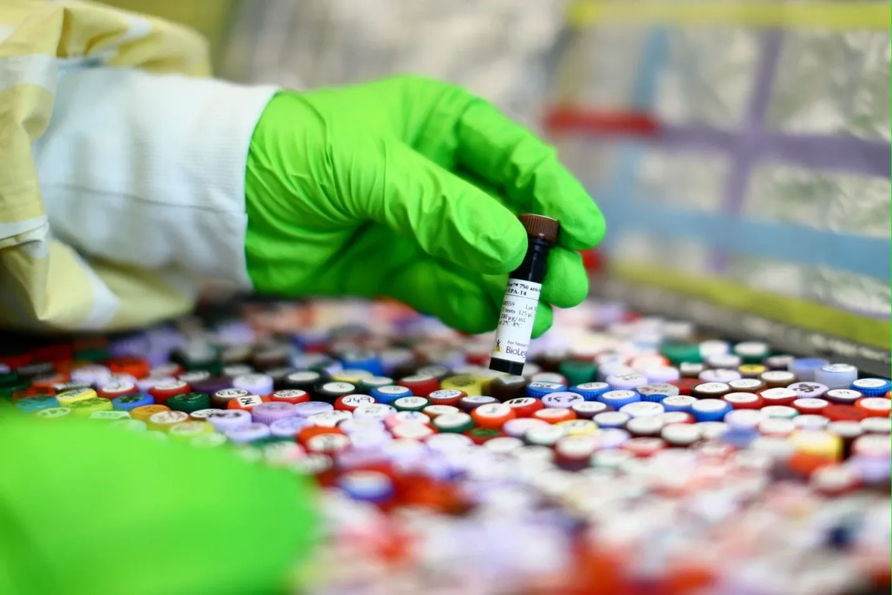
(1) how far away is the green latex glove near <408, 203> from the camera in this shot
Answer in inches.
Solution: about 14.3 inches
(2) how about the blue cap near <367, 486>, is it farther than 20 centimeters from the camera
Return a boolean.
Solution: true
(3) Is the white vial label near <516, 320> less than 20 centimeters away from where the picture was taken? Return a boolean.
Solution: false
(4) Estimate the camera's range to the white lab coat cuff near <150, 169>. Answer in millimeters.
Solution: about 382 millimeters
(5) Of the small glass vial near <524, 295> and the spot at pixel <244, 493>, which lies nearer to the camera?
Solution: the spot at pixel <244, 493>
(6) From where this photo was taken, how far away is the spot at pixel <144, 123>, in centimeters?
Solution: about 38.4 centimeters
